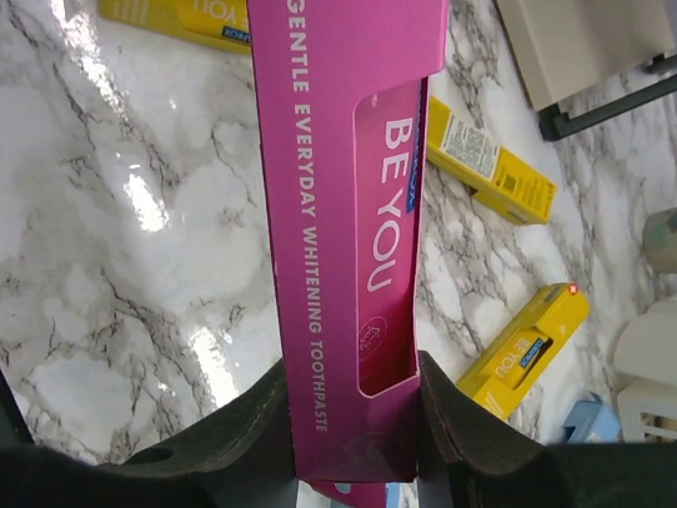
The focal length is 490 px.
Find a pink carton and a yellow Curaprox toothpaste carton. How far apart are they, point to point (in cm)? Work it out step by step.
Pink carton: pixel (345, 61), depth ≈ 8.0 cm
Yellow Curaprox toothpaste carton: pixel (506, 184), depth ≈ 39.6 cm
Difference in the image plane ≈ 12.1 cm
Depth difference = 39.6 − 8.0 = 31.6 cm
Total distance = √(difference in the image plane² + depth difference²) = √(12.1² + 31.6²) = 33.8 cm
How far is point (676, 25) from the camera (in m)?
0.576
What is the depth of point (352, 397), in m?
0.109
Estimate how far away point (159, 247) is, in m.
0.290
